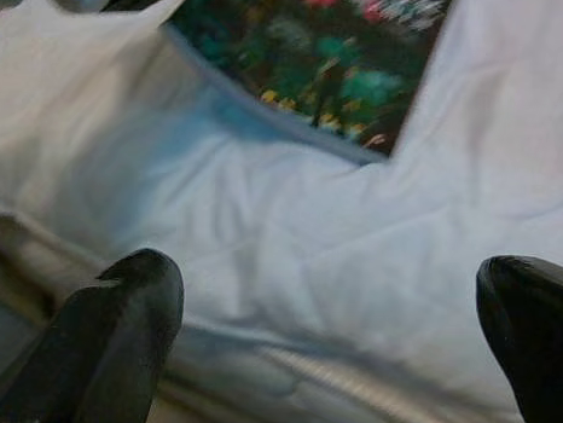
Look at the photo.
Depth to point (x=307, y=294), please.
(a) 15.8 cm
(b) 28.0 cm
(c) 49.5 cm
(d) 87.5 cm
(b) 28.0 cm
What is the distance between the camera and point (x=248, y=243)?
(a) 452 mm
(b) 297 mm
(b) 297 mm
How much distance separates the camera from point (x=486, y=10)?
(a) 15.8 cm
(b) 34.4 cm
(b) 34.4 cm
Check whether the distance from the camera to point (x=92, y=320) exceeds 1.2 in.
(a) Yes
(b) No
(a) Yes
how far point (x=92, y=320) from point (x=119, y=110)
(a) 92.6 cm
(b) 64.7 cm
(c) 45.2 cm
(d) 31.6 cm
(d) 31.6 cm
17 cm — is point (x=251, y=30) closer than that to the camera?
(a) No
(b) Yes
(a) No
